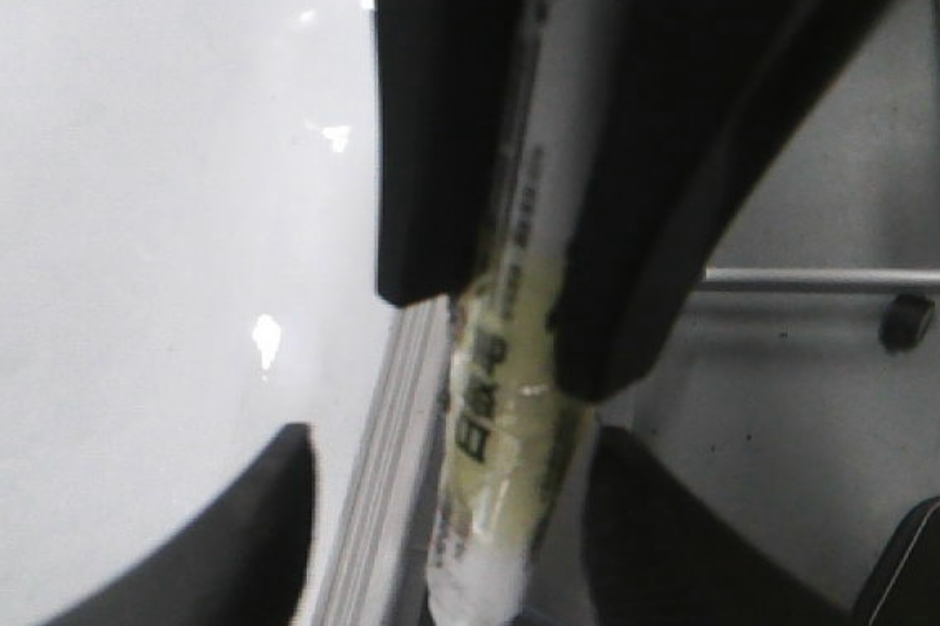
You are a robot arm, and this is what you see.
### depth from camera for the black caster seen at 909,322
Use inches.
Approximately 38.9 in.

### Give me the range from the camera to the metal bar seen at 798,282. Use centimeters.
Close to 106.3 cm.

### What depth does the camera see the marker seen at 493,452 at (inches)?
The marker seen at 493,452 sits about 4.0 in away.

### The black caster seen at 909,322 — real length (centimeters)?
It comes to about 7.8 cm.

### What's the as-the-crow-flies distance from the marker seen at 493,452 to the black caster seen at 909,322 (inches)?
Roughly 41.0 in in a straight line.

